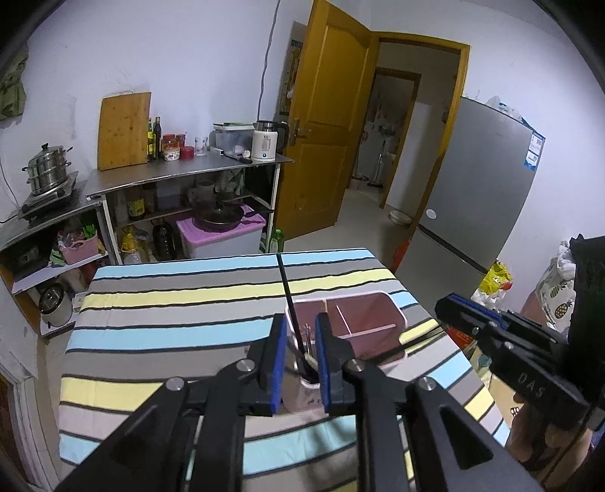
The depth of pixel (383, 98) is 9 feet.
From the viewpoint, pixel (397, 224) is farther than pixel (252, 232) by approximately 4 feet.
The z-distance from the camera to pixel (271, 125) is 4 feet.
